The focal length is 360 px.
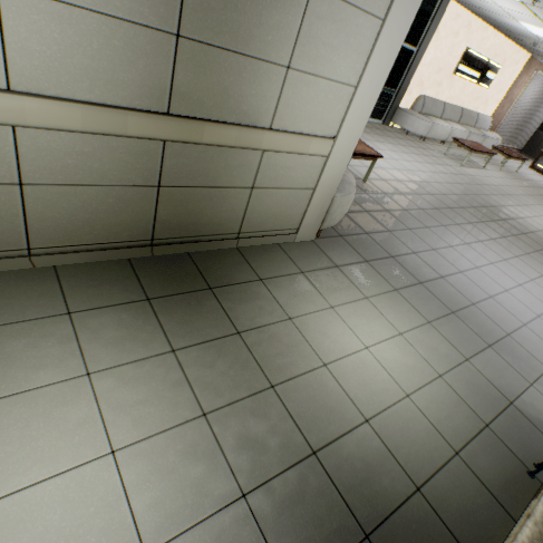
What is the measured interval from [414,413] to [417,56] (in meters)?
10.4

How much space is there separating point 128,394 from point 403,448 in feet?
5.91

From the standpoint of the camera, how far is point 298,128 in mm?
3020

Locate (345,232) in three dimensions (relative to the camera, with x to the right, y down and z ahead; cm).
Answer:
(96, -49, 453)

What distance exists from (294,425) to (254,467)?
380mm

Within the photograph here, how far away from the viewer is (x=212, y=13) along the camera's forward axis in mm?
2168

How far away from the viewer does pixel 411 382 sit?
283 centimetres

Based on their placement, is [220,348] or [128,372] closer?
[128,372]

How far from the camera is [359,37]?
9.00 ft

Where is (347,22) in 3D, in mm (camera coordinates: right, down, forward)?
(561, -1804, 2617)

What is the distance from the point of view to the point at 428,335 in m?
3.40

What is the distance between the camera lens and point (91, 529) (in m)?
1.60

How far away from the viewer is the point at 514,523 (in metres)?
2.13

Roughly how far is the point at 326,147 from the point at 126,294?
6.88 feet

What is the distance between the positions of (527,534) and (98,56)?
11.9ft

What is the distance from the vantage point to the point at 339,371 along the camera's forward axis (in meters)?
2.70

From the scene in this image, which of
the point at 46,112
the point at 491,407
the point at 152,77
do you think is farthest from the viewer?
the point at 491,407

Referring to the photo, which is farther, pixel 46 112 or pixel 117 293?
pixel 117 293

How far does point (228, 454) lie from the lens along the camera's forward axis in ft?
6.56

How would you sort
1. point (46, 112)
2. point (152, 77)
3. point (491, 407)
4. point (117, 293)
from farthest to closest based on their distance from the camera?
point (491, 407) > point (117, 293) > point (152, 77) > point (46, 112)

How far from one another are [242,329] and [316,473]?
3.70ft

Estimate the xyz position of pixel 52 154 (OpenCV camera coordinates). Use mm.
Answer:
(-1283, -688, 2248)
